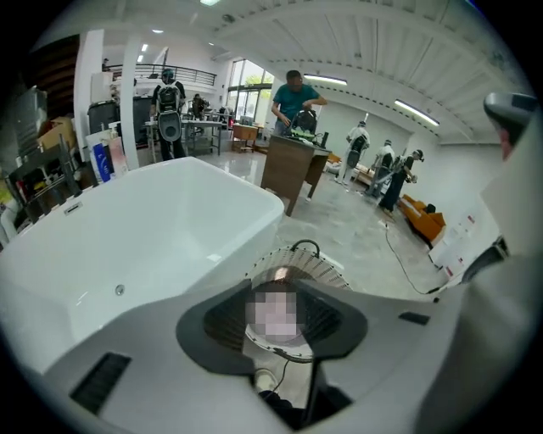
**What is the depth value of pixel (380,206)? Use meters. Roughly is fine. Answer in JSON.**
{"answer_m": 2.7}

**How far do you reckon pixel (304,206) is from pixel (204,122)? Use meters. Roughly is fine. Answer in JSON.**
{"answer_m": 2.7}

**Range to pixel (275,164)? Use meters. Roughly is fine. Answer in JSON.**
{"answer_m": 1.3}

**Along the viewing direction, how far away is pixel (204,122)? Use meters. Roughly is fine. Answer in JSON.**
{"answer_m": 2.2}

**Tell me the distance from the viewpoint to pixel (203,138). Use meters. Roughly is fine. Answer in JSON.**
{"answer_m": 2.7}

